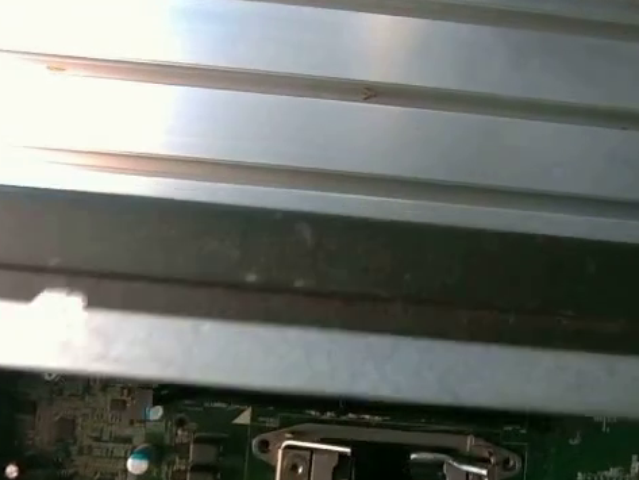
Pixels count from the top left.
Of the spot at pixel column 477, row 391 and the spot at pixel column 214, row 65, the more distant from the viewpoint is the spot at pixel column 214, row 65.
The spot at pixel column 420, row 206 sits 233 mm from the camera.
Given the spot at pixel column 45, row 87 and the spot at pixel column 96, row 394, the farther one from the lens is the spot at pixel column 45, row 87.
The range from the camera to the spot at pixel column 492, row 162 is 232 mm.
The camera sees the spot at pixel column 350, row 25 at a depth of 234 mm.
